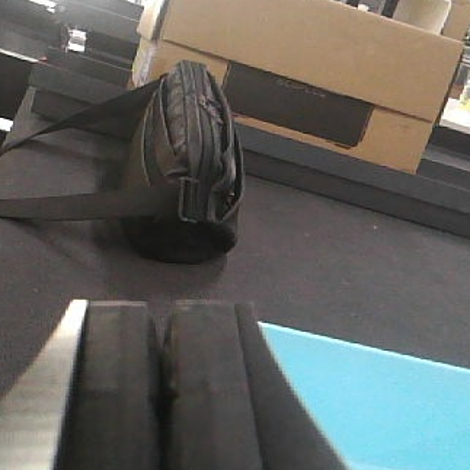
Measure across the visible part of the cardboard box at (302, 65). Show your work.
Physical span ≈ 51.1 cm
Endpoints: (144, 14), (440, 111)
Span in pixels = √((440 − 144)² + (111 − 14)²) = 311 px
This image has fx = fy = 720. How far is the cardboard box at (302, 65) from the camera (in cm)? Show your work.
Depth = focal length × physical span ÷ span in pixels = 720 × 51.1 ÷ 311 = 118.3 cm
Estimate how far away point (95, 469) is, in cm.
8.2
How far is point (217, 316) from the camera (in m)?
0.10
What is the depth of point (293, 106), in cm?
118.6
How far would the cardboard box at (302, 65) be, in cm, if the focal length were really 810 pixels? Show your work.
Depth = focal length × physical span ÷ span in pixels = 810 × 51.1 ÷ 311 = 133.1 cm
